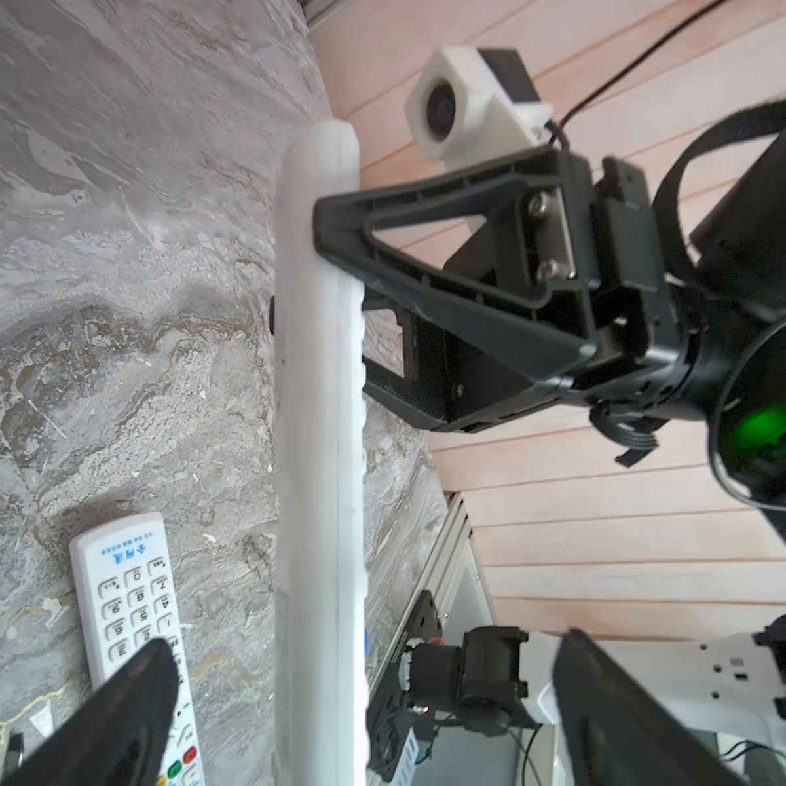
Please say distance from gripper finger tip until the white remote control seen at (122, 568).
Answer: 19.9 centimeters
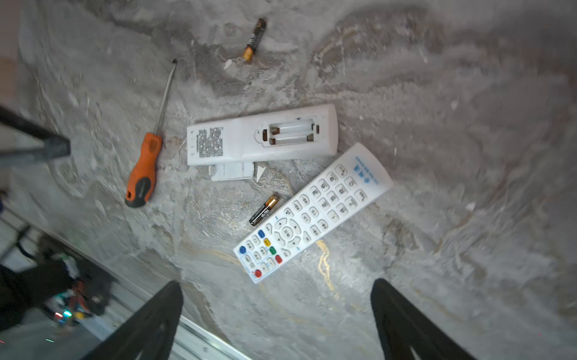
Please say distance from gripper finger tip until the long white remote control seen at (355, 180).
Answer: 13.0 centimeters
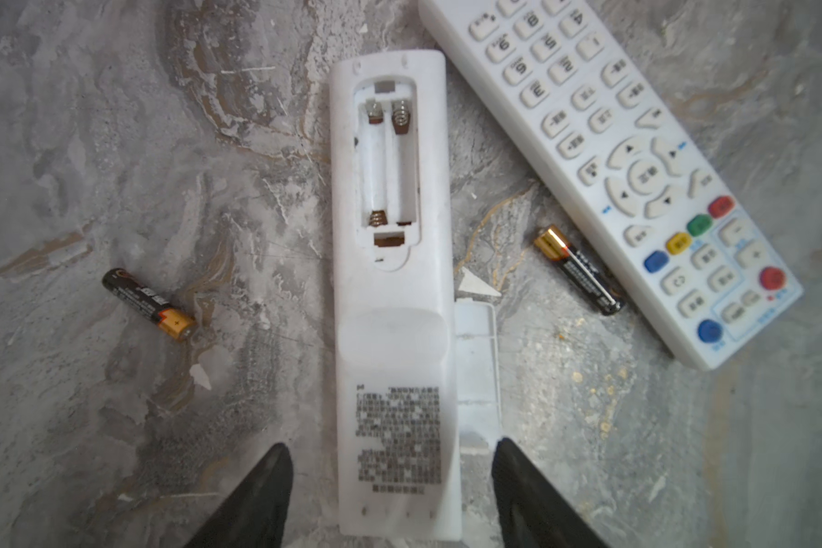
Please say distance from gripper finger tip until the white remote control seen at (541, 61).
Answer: 14.6 centimeters
